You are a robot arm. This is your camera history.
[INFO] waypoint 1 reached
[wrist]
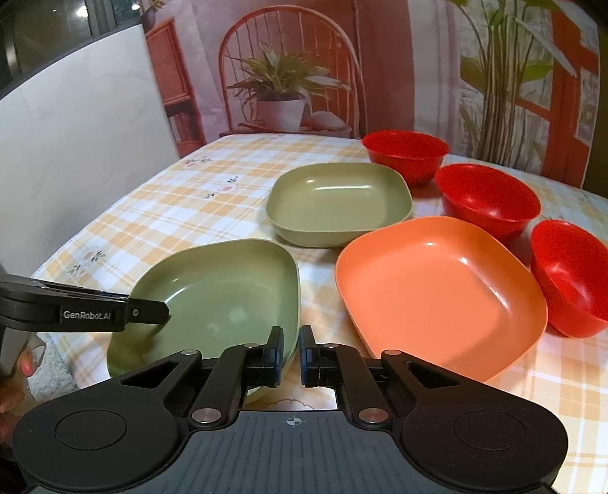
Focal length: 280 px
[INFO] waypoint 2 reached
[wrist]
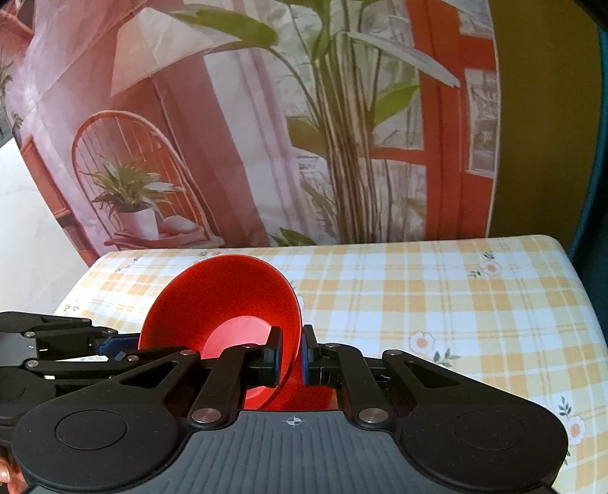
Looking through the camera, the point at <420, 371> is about 7.6 cm away.
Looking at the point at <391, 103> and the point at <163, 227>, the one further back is the point at <163, 227>.
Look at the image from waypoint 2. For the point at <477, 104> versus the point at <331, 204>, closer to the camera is the point at <477, 104>.
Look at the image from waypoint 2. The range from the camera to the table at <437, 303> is 28.6 cm.
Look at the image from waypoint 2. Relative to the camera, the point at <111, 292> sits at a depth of 47.3 cm.
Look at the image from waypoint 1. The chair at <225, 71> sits 63.7 cm from the camera.
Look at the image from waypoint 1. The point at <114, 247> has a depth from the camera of 34.9 cm.
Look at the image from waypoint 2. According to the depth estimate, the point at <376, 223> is 43.9 cm from the camera.
